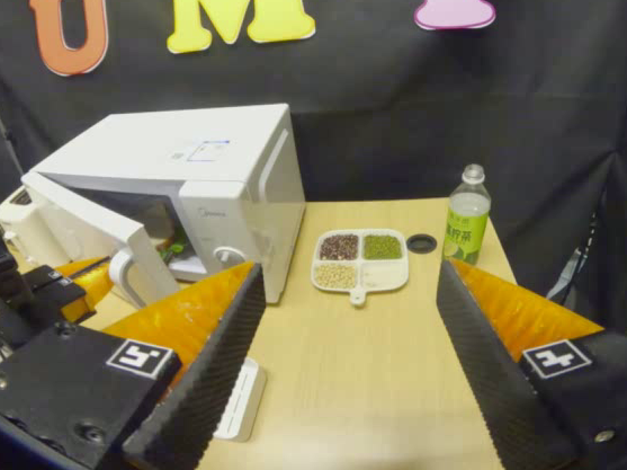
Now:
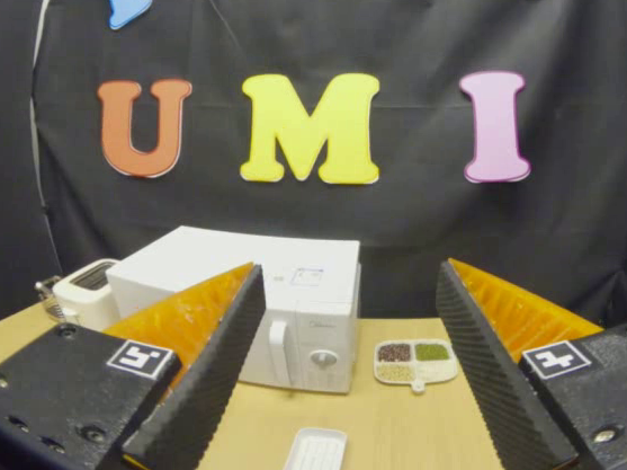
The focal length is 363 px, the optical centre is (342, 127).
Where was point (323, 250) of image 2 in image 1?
[241, 117]
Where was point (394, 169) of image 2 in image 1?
[332, 19]
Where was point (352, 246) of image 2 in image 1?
[278, 109]
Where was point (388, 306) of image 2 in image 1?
[339, 184]
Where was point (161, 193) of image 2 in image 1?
[98, 87]
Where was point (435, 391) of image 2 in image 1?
[379, 303]
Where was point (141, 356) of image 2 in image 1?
on the gripper
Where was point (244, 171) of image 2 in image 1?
[171, 44]
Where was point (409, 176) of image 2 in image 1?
[349, 26]
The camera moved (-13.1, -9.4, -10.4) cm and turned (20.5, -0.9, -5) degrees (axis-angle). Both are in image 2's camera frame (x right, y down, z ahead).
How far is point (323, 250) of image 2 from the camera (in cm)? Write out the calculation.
Match in image 1: (241, 117)
Lens distortion: too large to triangulate
Depth by eye ~ 68.0 cm
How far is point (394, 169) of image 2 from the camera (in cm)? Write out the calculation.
Match in image 1: (332, 19)
Lens distortion: too large to triangulate
Depth by eye ~ 89.9 cm
